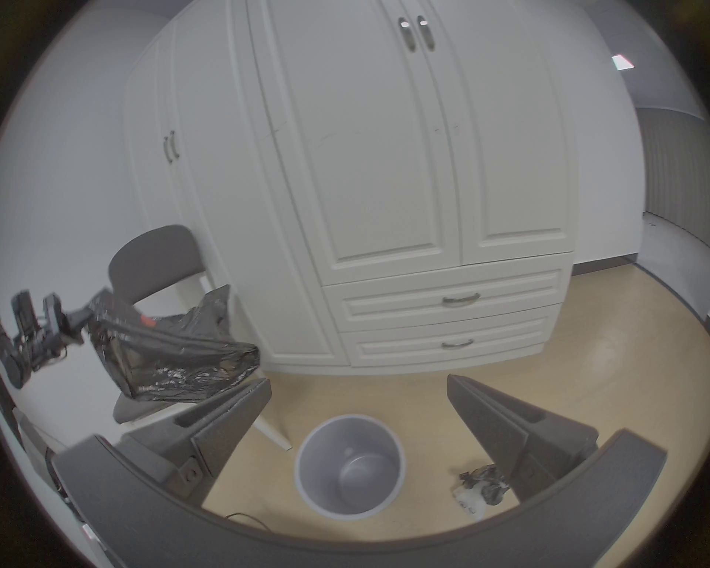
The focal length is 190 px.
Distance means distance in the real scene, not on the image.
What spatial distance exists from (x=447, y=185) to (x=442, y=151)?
0.079 metres

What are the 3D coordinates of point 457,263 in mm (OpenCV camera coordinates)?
(271, -56, 466)

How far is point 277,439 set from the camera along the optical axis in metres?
0.485

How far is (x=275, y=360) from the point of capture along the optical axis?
2.648 feet

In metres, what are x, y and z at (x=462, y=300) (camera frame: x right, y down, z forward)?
(0.306, 0.046, 0.500)

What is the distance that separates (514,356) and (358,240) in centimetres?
74.8

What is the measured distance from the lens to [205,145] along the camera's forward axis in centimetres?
39.5

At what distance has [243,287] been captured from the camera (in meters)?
0.624

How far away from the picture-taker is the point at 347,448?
16.82 inches

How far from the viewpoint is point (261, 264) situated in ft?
1.845

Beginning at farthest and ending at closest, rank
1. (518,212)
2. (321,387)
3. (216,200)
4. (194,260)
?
(321,387) > (194,260) > (216,200) > (518,212)

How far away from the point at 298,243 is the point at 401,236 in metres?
0.275

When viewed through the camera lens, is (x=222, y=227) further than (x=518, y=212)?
Yes

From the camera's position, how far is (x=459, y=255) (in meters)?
0.457

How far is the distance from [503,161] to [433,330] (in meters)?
0.509

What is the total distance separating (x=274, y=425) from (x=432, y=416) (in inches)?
23.19

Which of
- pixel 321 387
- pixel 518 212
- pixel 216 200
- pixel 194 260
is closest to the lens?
pixel 518 212

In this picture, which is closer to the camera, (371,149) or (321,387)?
(371,149)

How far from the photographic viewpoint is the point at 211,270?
2.012 ft

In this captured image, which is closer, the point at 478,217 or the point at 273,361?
the point at 478,217

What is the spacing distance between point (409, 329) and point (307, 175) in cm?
52.9

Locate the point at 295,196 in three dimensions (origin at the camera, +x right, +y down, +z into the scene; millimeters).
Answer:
(-151, -224, 449)

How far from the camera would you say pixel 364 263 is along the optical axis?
50.9cm
